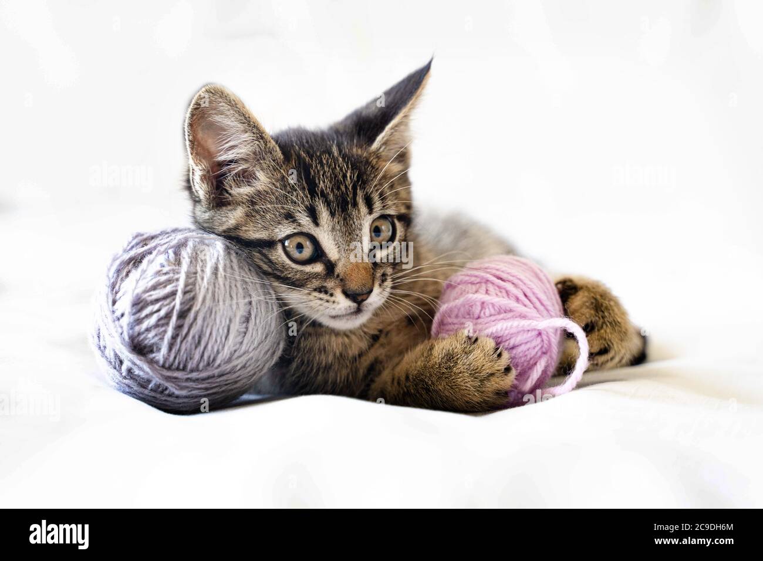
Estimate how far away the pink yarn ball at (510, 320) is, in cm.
29.2
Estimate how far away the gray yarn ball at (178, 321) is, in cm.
26.7
